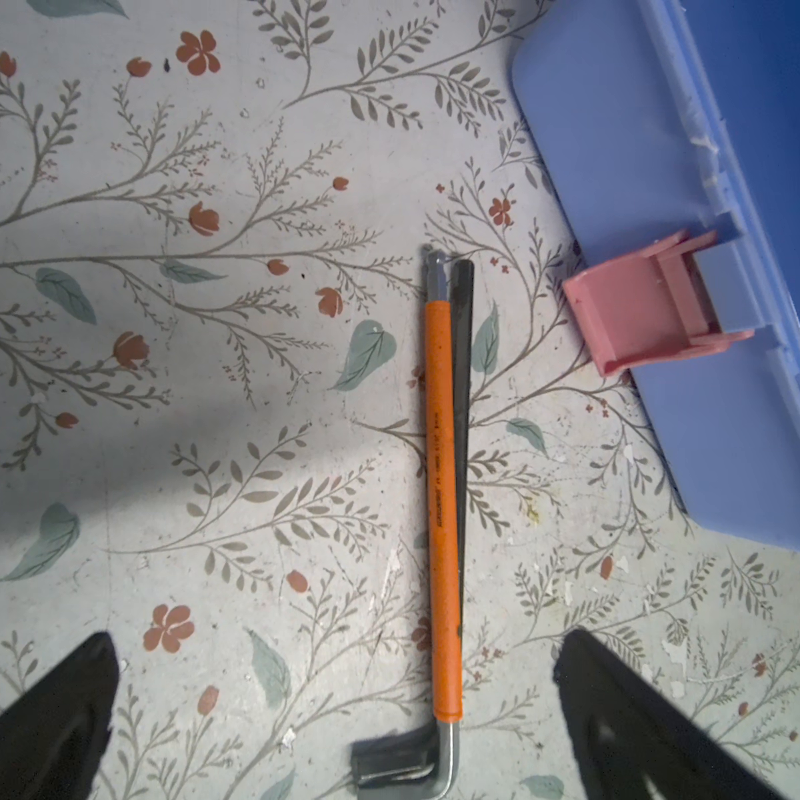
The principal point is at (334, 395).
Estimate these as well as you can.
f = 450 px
Input: Give the coordinates of the orange-sleeved hex key relative to where the fingertips meet when the gripper is closed, in centimetres, camera axes x right, y down, z forward.
Output: (4.4, -1.8, 8.9)
Input: Find x, y, z, in centimetres, such that the pink latch is at the fingertip point plus (x, y, z) along the camera axes x right, y down, z forward.
Output: (13.4, -8.7, 10.1)
